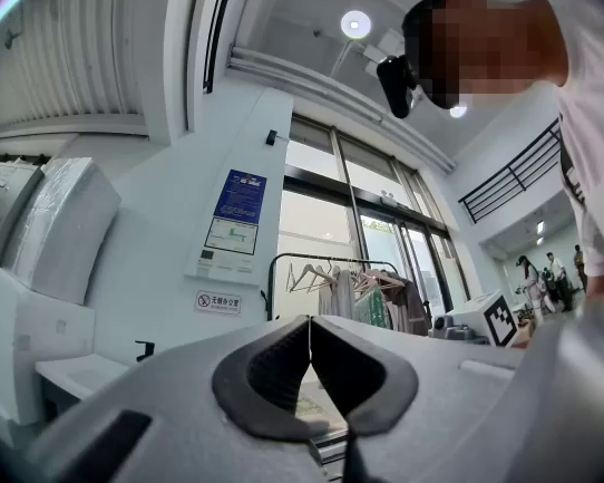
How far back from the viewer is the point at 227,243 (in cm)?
98.1

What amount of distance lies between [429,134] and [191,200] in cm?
569.6

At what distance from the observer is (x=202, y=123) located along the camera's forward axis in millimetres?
1387

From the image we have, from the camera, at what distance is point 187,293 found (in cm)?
81.5

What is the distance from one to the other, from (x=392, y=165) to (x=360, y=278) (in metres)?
4.004

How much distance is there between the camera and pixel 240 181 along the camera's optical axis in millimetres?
1217

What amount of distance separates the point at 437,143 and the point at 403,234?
3993 mm

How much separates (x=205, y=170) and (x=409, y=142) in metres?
4.777

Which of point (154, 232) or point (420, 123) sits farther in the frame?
point (420, 123)

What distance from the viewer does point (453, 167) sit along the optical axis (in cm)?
407.2

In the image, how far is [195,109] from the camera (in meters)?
1.147

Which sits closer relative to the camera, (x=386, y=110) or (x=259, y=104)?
(x=259, y=104)

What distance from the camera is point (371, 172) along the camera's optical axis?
311.1 cm

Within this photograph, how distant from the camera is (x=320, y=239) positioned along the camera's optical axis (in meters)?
1.745

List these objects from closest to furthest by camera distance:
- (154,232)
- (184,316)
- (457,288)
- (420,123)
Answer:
(184,316) < (154,232) < (457,288) < (420,123)

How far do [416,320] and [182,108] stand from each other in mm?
2461

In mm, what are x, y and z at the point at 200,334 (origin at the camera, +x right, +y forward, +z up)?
(-534, 753, -487)

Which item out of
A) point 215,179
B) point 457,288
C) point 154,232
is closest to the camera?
point 154,232

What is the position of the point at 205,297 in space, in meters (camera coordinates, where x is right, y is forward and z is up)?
(-0.532, 0.845, -0.311)

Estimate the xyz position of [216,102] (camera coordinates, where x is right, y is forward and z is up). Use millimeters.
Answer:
(-1114, 1640, 1769)

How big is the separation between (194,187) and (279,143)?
3.337 feet

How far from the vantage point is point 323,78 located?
2372 mm

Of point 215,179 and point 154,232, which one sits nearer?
point 154,232
